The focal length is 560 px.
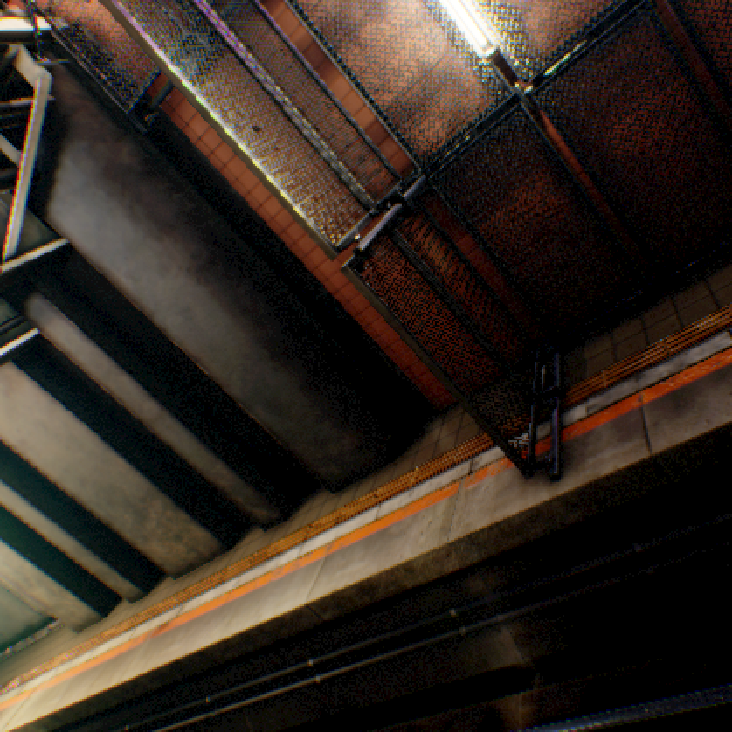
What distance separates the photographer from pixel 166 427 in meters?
8.25

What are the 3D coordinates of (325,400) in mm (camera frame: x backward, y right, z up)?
(-7128, -454, -413)

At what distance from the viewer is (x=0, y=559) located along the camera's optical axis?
37.9 feet

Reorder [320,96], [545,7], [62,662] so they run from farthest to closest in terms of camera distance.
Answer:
1. [62,662]
2. [320,96]
3. [545,7]

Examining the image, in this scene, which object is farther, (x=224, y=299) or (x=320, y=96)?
(x=224, y=299)

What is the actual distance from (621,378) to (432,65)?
349 centimetres

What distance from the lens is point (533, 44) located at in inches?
181

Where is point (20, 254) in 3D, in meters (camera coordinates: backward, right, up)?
(-7.02, -3.94, 1.33)

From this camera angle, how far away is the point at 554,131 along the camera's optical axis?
16.9 ft

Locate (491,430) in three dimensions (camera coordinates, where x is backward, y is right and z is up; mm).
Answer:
(-4559, 1059, -525)

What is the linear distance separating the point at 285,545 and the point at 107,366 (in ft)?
11.0

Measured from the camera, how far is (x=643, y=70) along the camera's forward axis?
4.43m

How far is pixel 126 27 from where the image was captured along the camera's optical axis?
372 cm

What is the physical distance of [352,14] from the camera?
196 inches

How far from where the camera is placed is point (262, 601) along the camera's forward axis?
7.06 m

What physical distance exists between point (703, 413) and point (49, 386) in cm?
837

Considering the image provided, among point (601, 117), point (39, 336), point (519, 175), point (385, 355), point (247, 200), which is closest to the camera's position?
point (601, 117)

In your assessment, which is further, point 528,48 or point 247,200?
point 247,200

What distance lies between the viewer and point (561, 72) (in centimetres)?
466

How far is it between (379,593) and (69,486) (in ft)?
20.3

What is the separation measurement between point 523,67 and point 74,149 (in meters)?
4.75

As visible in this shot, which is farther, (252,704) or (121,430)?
(121,430)

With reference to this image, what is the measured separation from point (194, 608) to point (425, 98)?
7.47 metres
